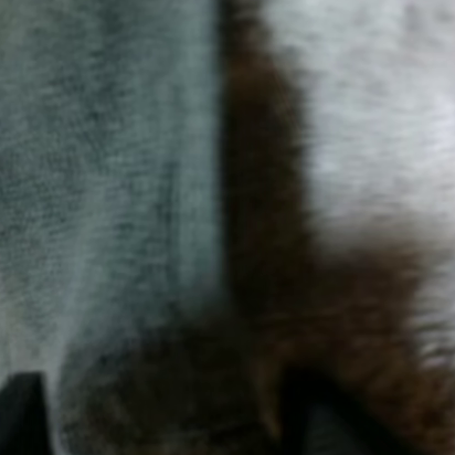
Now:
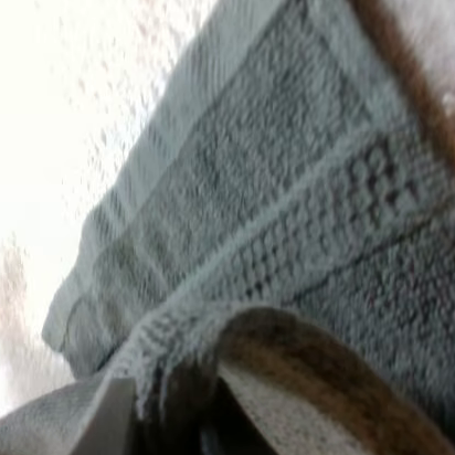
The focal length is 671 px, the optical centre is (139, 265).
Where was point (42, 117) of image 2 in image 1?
out of view
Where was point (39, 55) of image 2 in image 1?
out of view
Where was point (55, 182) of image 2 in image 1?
out of view
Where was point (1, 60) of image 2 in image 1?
out of view
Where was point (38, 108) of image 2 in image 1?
out of view
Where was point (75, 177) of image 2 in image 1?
out of view
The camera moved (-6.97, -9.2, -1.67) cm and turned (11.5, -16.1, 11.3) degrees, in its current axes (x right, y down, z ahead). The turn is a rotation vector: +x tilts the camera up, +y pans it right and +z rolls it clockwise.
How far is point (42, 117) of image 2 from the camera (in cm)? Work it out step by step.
Match in image 1: out of view, so can't triangulate
Depth ≈ 29.9 cm
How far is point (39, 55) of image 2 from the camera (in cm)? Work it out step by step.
Match in image 1: out of view, so can't triangulate
Depth ≈ 28.1 cm
